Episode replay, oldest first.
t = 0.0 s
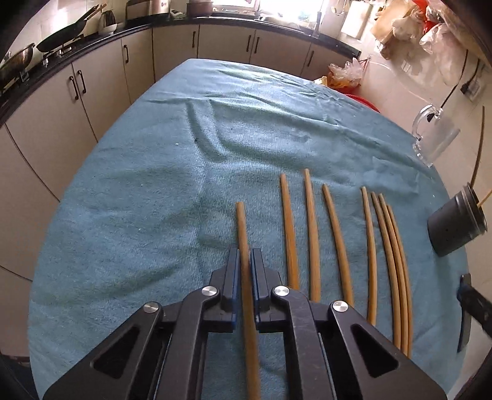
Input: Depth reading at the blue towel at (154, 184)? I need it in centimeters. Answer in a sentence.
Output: In this image, the depth of the blue towel at (154, 184) is roughly 14 centimeters.
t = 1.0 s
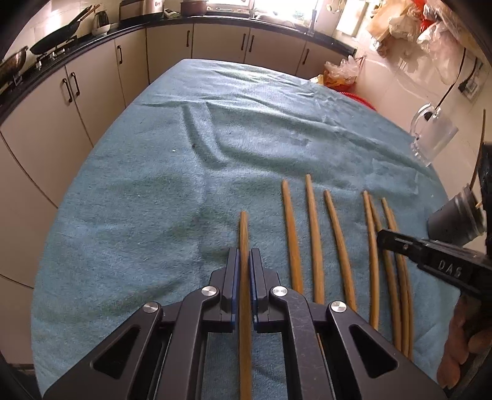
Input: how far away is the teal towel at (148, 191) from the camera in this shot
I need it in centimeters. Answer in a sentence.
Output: From the lens, the teal towel at (148, 191) is about 14 centimeters away.
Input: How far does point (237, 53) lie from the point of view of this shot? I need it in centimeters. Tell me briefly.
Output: The camera sees point (237, 53) at a depth of 95 centimeters.
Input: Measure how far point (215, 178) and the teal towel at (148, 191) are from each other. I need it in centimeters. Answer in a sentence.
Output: The distance of point (215, 178) from the teal towel at (148, 191) is about 6 centimeters.
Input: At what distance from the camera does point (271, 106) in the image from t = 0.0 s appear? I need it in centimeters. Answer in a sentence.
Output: Relative to the camera, point (271, 106) in the image from t = 0.0 s sits at a depth of 24 centimeters.
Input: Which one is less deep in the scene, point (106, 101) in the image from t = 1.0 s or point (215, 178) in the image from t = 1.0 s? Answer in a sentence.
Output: Depth-wise, of point (106, 101) in the image from t = 1.0 s and point (215, 178) in the image from t = 1.0 s, the nearer is point (215, 178) in the image from t = 1.0 s.
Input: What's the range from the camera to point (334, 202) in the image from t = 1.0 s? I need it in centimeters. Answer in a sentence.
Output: Seen from the camera, point (334, 202) in the image from t = 1.0 s lies at a depth of 17 centimeters.
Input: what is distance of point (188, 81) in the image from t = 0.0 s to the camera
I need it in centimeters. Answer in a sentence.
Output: Point (188, 81) in the image from t = 0.0 s appears at a camera distance of 25 centimeters.
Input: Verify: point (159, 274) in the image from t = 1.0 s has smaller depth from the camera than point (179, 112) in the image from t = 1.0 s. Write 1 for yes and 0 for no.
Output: 1
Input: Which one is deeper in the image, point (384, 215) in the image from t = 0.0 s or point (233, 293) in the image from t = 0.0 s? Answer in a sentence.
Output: Given point (233, 293) in the image from t = 0.0 s and point (384, 215) in the image from t = 0.0 s, the farther one from the lens is point (384, 215) in the image from t = 0.0 s.
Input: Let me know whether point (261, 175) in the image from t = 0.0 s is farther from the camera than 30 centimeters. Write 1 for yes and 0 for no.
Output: 0
